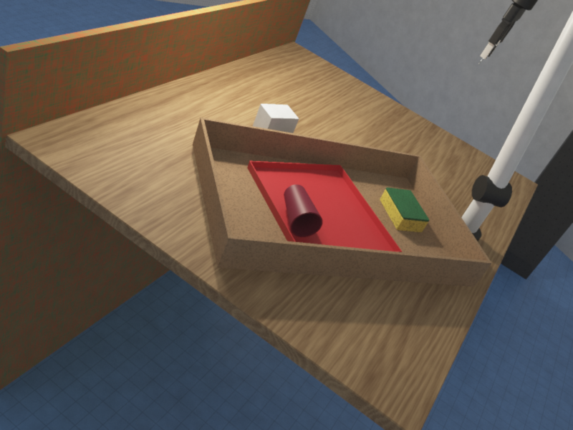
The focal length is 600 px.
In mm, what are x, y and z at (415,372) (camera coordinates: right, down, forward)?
(232, 283, 1072)

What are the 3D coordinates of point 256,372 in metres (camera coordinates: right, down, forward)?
(-0.106, 0.560, 2.124)

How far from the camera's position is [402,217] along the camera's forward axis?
1387 mm

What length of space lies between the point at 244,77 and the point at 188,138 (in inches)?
17.18

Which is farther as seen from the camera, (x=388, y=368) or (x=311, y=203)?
(x=311, y=203)

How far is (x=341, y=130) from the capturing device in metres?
1.710

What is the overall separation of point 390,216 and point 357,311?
356 mm

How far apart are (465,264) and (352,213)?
0.913 ft

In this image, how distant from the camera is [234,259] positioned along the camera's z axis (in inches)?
43.38

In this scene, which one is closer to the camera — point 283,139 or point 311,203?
point 311,203

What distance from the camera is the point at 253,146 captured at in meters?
1.428

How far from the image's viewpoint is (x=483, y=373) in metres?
2.521

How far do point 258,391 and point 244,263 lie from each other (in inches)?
42.59

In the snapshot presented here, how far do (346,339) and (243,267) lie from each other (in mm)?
232

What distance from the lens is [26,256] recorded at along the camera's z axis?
4.879 ft

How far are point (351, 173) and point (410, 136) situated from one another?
0.395m

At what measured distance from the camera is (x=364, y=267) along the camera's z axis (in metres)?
1.204

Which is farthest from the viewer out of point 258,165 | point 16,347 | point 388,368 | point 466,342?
point 466,342

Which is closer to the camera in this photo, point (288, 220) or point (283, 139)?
point (288, 220)

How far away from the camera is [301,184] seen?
4.620 feet

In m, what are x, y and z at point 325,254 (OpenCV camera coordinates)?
(0.075, 0.075, 1.150)

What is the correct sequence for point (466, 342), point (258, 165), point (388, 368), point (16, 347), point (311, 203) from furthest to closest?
point (466, 342) > point (16, 347) > point (258, 165) > point (311, 203) > point (388, 368)

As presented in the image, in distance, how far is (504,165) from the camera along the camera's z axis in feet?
4.420
